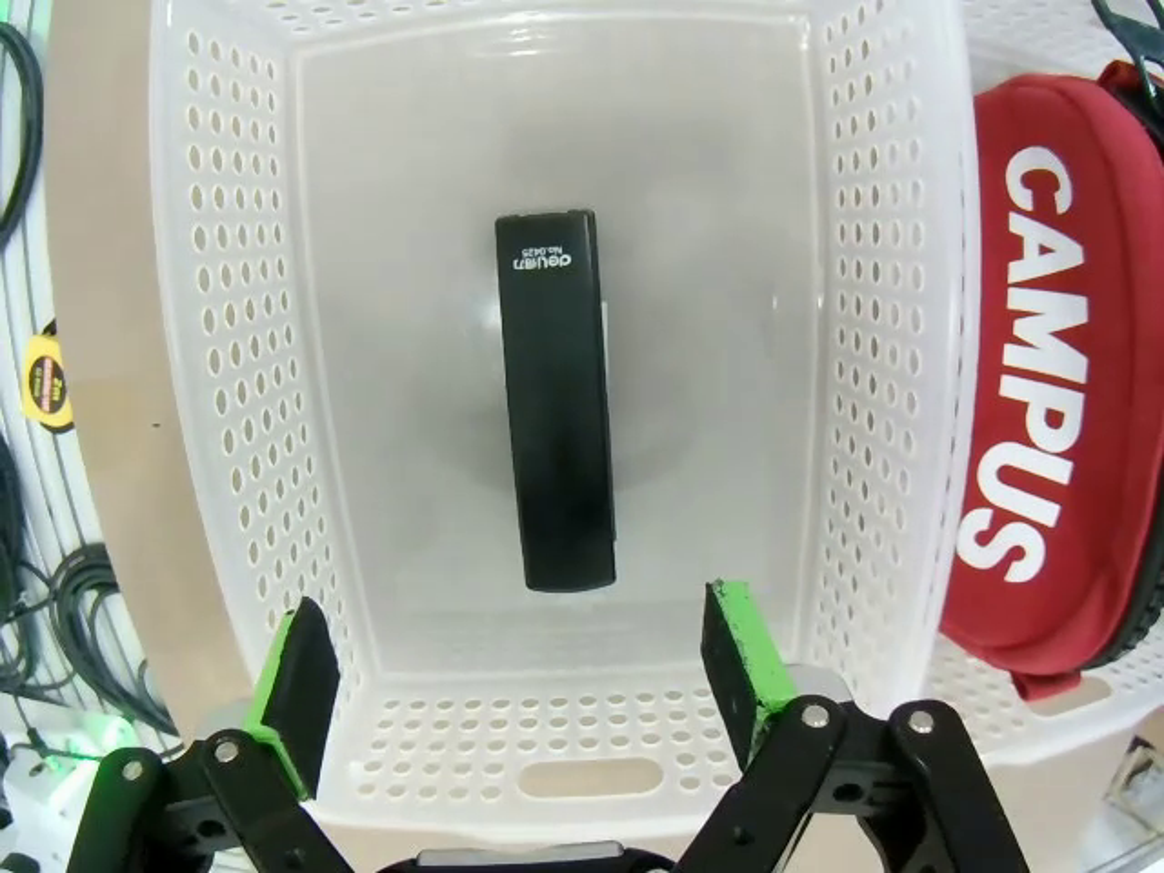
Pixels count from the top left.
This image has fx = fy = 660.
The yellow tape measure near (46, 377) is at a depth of 33 cm.
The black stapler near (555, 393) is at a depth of 19 cm.
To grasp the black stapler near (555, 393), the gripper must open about 3 cm.
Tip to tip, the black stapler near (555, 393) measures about 11 cm.
